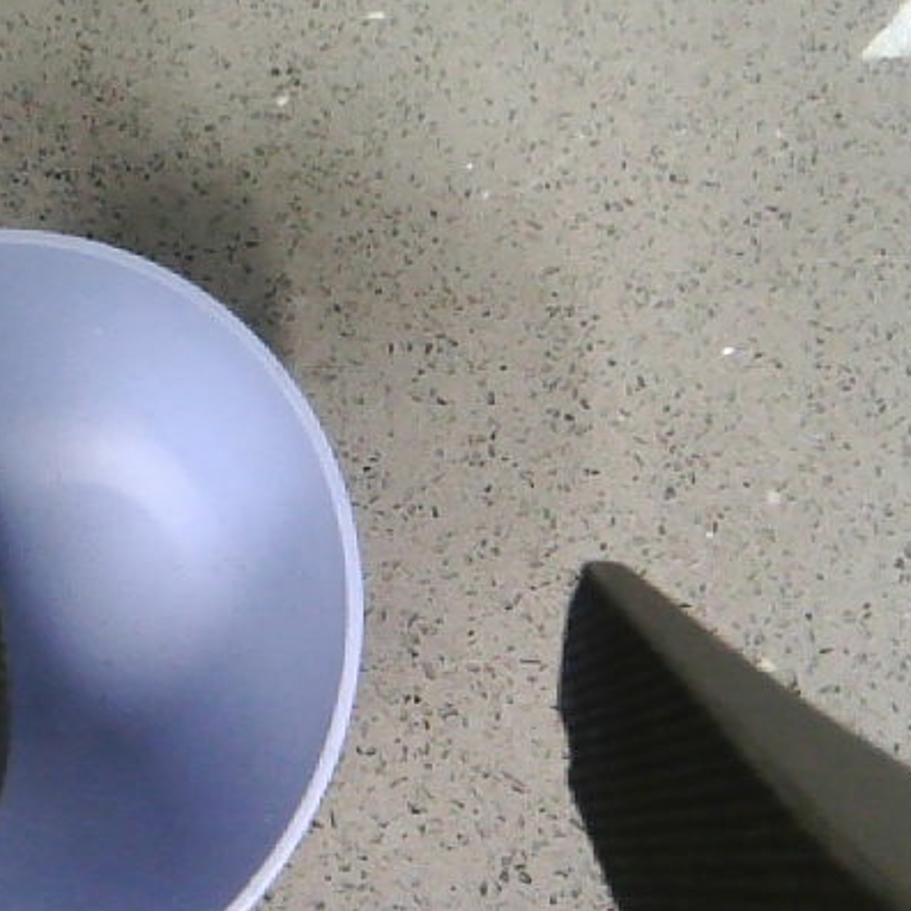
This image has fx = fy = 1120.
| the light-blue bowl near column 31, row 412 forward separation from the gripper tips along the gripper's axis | 0.155 metres |
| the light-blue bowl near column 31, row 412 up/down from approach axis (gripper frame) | down 0.039 metres |
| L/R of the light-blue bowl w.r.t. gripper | left |
